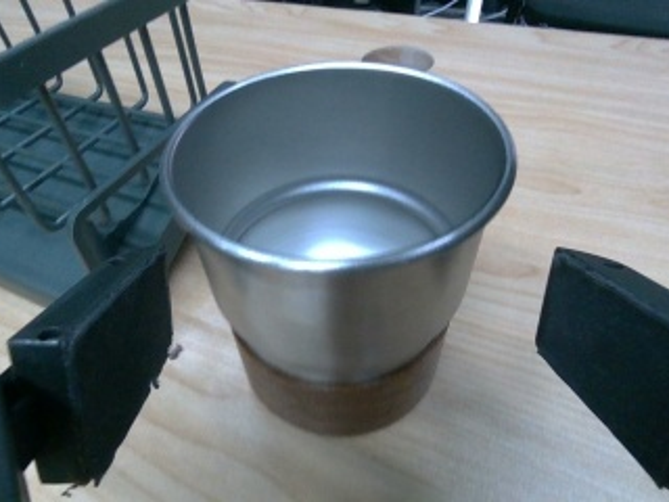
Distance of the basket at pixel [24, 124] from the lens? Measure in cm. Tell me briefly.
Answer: I'd estimate 19.3 cm.
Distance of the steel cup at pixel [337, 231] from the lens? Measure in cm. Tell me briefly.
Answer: I'd estimate 14.3 cm.
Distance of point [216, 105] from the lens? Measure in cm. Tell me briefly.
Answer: I'd estimate 11.7 cm.
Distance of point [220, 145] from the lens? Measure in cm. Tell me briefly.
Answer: I'd estimate 12.2 cm.
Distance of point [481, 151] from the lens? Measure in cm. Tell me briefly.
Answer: I'd estimate 11.2 cm.
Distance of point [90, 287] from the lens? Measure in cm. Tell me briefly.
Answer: I'd estimate 6.9 cm.
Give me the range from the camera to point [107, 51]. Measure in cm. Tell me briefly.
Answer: 35.6 cm or so.
